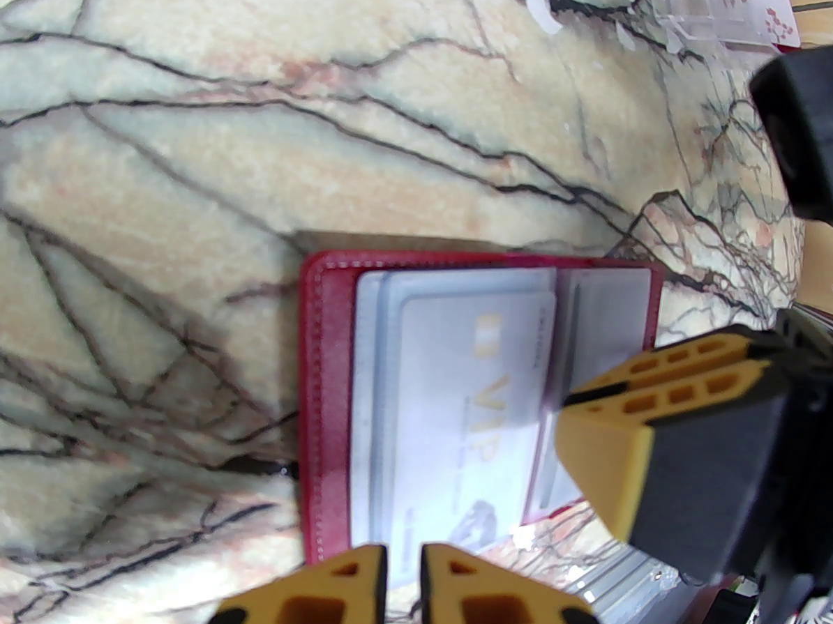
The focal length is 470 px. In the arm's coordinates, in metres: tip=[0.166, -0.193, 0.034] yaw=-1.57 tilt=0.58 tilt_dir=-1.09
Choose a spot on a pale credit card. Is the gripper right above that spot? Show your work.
Pale credit card: at (461, 406)
Spot straight below the gripper: (330, 492)
Gap right in the image ~ 0.037 m
Gap up in the image ~ 0.018 m
Image right, in the arm's axes = (cos(yaw), sin(yaw)) = (cos(-1.57), sin(-1.57)) = (0.001, -1.000)
Image up, in the arm's axes = (-sin(yaw), cos(yaw)) = (1.000, 0.001)
Move = gap right * image right + gap up * image up = 0.037 * (0.001, -1.000) + 0.018 * (1.000, 0.001) = (0.018, -0.037) m
Goal = tip + move = (0.166, -0.193) + (0.018, -0.037) = (0.184, -0.230) m
Distance to move = sqrt(0.018**2 + (-0.037)**2) = 0.041 m
Lined up (within 0.02 m)? 0.041 >= 0.02, so no
